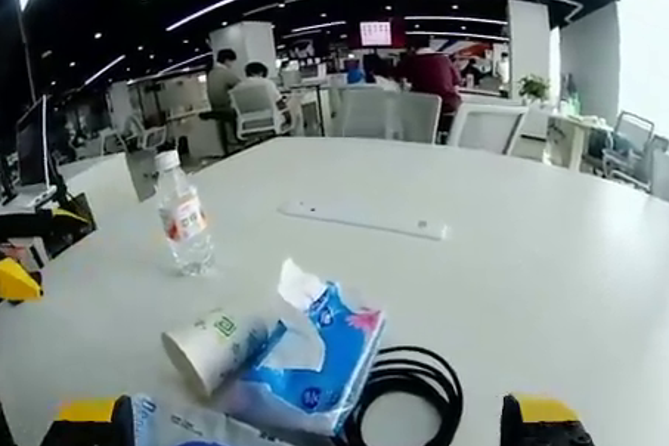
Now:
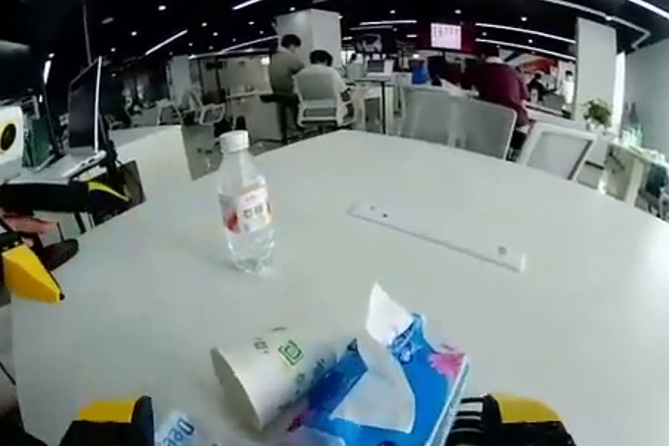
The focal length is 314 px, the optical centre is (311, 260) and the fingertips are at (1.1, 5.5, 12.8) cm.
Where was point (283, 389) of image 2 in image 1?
[222, 358]
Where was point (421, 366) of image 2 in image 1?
[340, 326]
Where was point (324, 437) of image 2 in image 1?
[255, 387]
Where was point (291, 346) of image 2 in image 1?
[225, 320]
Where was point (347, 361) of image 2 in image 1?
[277, 331]
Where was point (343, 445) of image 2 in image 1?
[269, 389]
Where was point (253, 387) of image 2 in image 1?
[197, 359]
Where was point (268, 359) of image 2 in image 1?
[206, 334]
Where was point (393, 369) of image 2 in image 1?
[308, 327]
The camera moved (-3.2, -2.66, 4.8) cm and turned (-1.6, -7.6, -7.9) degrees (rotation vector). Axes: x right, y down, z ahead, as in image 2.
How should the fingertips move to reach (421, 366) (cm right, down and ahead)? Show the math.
Match in image 1: (340, 326)
Lens distortion: too large to triangulate
Estimated depth ≈ 22.6 cm
Right of the camera ≈ 8.6 cm
Down from the camera ≈ 8.3 cm
Offset = (right, down, depth) − fingertips = (8.6, 8.3, 22.6) − (1.1, 5.5, 12.8) = (7.5, 2.8, 9.8) cm
If I closed now, would that point be between the fingertips? no
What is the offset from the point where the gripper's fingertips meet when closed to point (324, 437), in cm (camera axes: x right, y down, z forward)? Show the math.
Match in image 1: (255, 387)
Lens distortion: too large to triangulate
Estimated depth ≈ 17.0 cm
Right of the camera ≈ 0.7 cm
Down from the camera ≈ 10.8 cm
Offset = (right, down, depth) − fingertips = (0.7, 10.8, 17.0) − (1.1, 5.5, 12.8) = (-0.4, 5.3, 4.2) cm
If I closed now, would that point be between the fingertips? no
